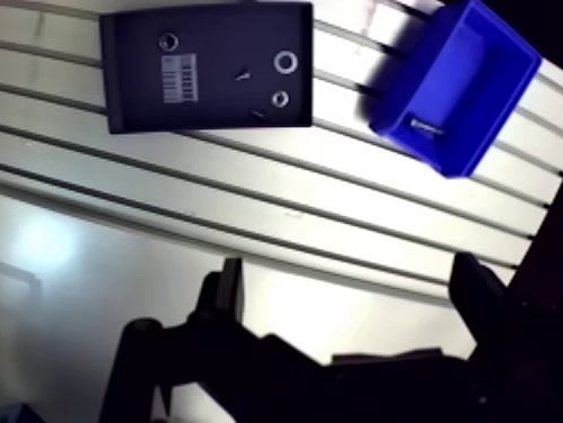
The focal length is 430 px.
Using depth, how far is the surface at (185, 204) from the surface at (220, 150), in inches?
3.0 in.
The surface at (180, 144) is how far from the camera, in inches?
18.0 in.
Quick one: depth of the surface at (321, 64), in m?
0.427 m.
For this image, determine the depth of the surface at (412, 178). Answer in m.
0.486 m.
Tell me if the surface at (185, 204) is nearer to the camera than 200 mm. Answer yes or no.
No.
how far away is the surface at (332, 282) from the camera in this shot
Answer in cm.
52.9 cm.
